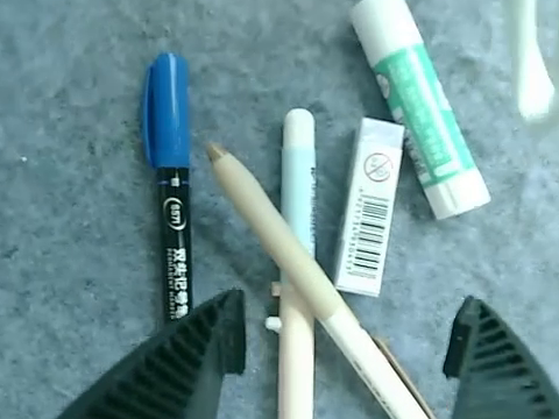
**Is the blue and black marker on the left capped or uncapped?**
The marker is capped.

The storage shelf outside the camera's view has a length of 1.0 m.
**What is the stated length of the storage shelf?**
The stated length of the storage shelf is 1.0 m.

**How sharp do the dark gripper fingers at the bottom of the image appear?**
Blurred and out of focus.

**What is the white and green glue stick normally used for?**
It is normally used for sticking paper and similar materials together.

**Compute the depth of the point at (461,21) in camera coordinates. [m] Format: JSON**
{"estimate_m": 0.202}

